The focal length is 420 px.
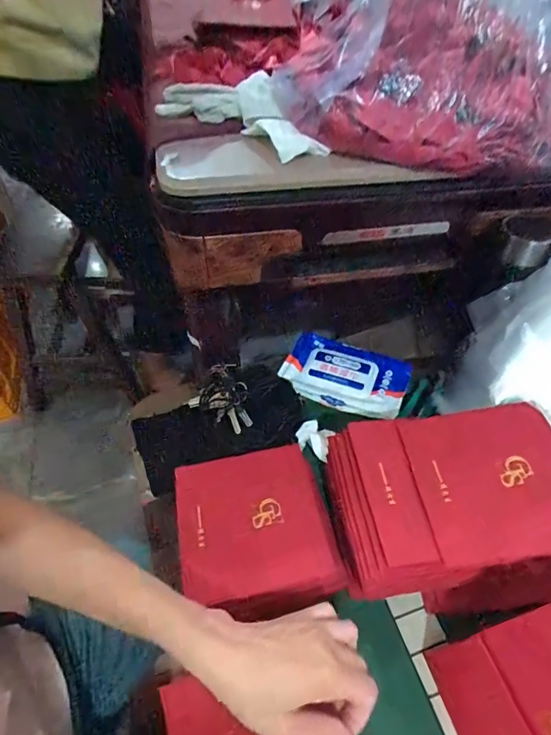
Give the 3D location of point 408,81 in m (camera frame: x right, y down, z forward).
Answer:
(0.114, -0.245, 0.357)

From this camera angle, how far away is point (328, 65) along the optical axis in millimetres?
356

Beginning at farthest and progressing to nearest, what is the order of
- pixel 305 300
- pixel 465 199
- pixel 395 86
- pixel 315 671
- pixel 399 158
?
pixel 305 300 → pixel 465 199 → pixel 399 158 → pixel 395 86 → pixel 315 671

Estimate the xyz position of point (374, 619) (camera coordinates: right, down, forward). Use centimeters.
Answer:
(9.8, 24.9, 41.1)

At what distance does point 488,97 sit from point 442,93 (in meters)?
0.044

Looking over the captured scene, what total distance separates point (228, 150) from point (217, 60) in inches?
7.72

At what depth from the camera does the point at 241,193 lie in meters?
0.395

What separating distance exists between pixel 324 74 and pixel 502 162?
0.616ft

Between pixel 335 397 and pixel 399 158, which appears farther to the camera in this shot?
pixel 335 397

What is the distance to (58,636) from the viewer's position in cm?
43.0

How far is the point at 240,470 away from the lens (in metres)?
0.441

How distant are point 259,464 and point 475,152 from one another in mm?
370

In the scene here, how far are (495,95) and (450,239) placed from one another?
0.471ft

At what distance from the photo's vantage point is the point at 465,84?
364mm

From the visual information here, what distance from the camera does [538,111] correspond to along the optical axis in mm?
368

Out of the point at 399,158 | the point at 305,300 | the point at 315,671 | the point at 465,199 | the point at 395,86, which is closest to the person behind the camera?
the point at 315,671

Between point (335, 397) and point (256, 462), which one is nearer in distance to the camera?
point (256, 462)

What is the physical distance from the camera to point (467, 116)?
1.209ft

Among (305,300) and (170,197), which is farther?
(305,300)

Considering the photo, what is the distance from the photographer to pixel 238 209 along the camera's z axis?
1.323ft

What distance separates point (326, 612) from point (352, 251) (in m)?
0.365

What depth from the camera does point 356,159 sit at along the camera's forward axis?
0.402 metres

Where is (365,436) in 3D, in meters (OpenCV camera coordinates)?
(0.094, 0.072, 0.432)
